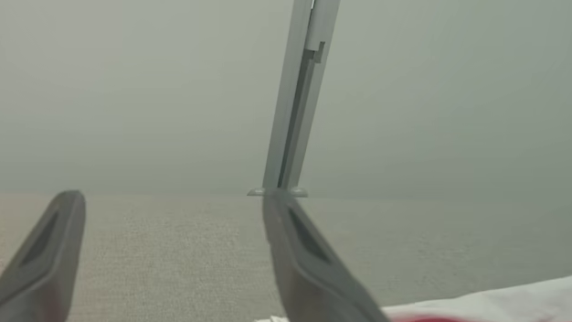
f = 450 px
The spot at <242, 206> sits 47 centimetres from the camera.
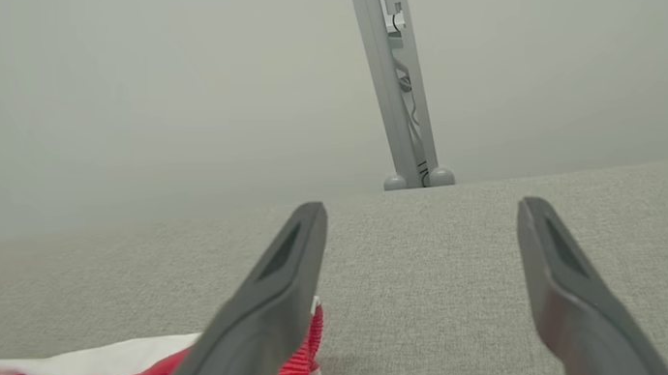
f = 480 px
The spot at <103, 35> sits 76 centimetres from the camera.
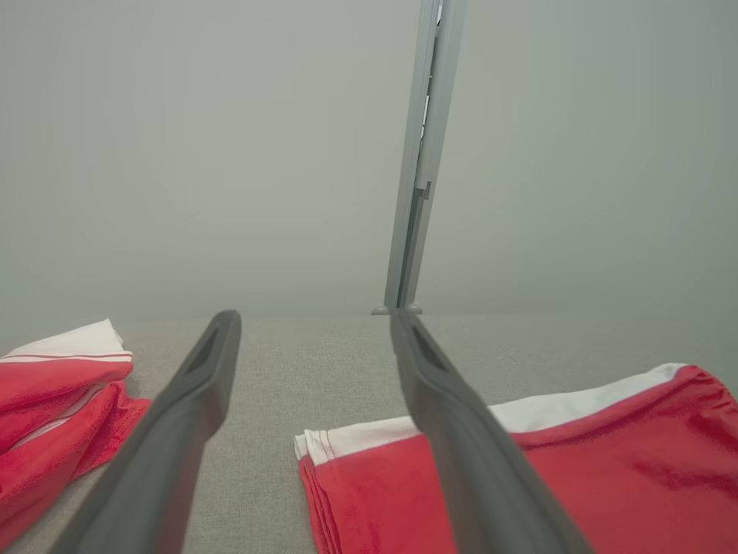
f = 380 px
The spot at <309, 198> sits 68 centimetres from the camera.
